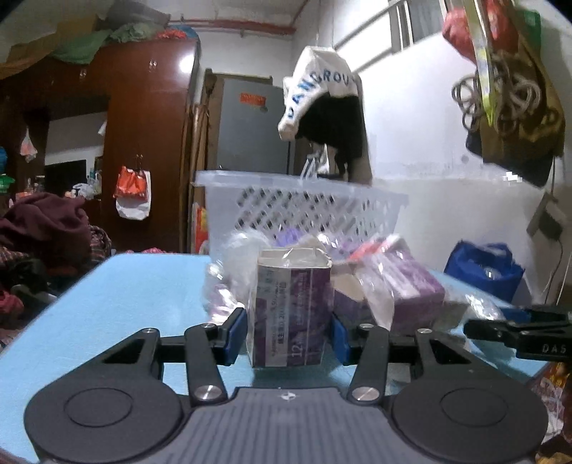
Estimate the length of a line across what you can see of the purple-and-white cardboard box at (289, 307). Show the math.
Real span ≈ 4.0 cm
Opposite edges: (254, 307), (331, 307)
Span in pixels = 331 - 254 = 77 px
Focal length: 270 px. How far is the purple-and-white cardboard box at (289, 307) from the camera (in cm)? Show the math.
Distance = focal length × real span / span in pixels = 270 × 4.0 / 77 = 14.0 cm
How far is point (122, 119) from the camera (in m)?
1.874
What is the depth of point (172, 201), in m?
2.214
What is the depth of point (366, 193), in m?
0.303
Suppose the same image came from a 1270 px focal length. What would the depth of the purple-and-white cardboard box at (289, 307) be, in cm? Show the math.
Distance = focal length × real span / span in pixels = 1270 × 4.0 / 77 = 66.0 cm
